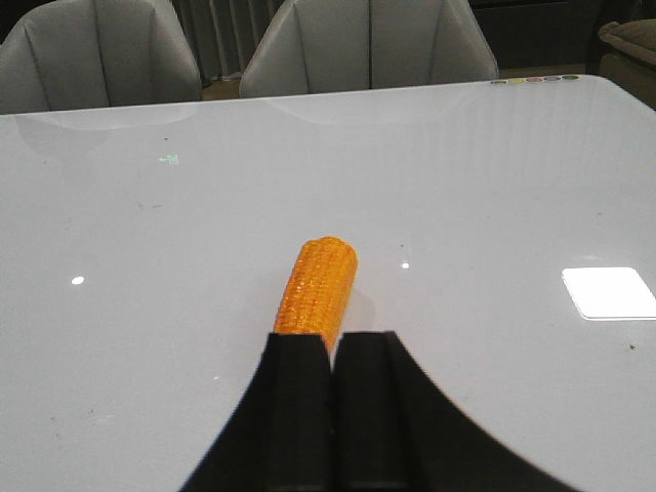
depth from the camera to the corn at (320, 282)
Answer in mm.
340
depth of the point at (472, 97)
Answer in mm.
774
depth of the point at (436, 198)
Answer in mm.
513
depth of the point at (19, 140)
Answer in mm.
779
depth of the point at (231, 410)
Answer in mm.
310
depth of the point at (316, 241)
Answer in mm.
383
